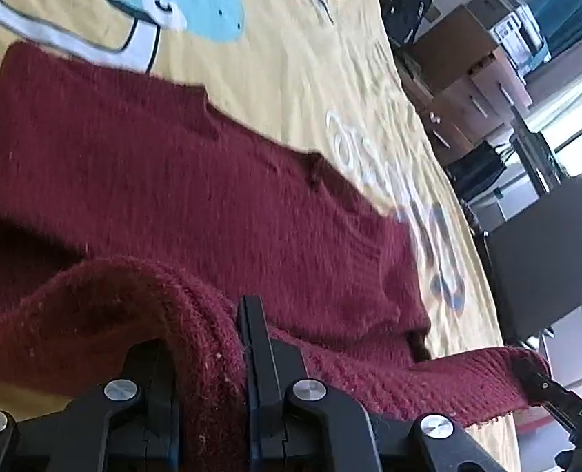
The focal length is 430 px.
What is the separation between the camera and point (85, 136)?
28.9cm

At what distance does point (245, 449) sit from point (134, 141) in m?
0.301

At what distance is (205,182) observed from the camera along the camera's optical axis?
36.5cm

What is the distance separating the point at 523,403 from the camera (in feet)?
1.016

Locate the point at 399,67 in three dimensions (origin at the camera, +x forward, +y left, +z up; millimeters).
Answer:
(1656, -484, 691)

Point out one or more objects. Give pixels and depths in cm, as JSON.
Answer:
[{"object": "dark red knitted sweater", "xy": [151, 180], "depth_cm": 32.3}, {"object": "chair", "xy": [552, 257], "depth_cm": 116.5}]

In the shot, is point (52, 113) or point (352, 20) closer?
point (52, 113)

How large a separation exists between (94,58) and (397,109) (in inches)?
32.48

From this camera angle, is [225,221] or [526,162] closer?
[225,221]

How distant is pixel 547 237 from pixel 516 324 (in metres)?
0.290

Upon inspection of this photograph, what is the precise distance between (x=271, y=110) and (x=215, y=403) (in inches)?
19.04

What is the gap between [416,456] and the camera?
68mm

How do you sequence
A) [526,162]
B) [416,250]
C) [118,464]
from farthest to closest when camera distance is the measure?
[526,162] > [416,250] > [118,464]

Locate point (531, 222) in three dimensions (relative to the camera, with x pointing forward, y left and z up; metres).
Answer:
(1.261, -0.816, 0.026)

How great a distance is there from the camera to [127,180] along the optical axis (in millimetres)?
306

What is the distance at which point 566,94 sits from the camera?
1773mm

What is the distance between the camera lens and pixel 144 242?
295 millimetres

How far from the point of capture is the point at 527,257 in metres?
1.246
